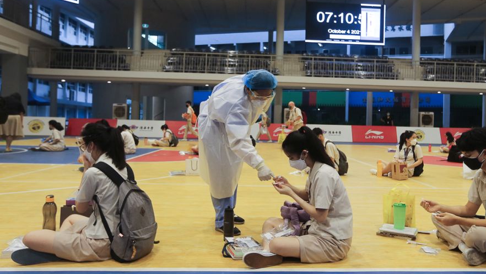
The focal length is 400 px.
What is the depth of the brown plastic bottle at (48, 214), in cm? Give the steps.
Opposite edges: (49, 194), (49, 230)
Physical size ≈ 35.3 cm
Size in the image = 230 - 194 = 36 px
Depth = focal length · physical size / size in the image = 400 · 35.3 / 36 = 392.2 cm
